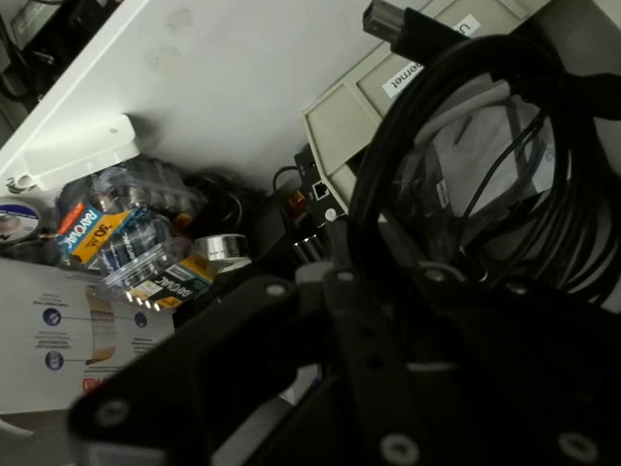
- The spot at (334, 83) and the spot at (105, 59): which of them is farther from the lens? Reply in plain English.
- Comparing how far the spot at (334, 83) and the spot at (105, 59) are from the camera, the farther is the spot at (334, 83).
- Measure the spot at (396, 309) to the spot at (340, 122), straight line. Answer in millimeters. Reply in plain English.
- Measured point to point, the spot at (396, 309) and the spot at (340, 122) are 250mm apart.
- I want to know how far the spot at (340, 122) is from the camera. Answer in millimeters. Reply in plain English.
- The spot at (340, 122) lies at roughly 367mm from the camera.
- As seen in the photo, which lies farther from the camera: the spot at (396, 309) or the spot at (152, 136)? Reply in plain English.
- Looking at the spot at (396, 309) and the spot at (152, 136), the one further back is the spot at (152, 136).
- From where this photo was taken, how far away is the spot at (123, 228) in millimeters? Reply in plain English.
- From the lens, the spot at (123, 228) is about 341mm away.
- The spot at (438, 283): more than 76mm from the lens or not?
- yes
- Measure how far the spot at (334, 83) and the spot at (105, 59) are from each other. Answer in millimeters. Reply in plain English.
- The Euclidean distance from the spot at (334, 83) to the spot at (105, 59) measures 181mm.
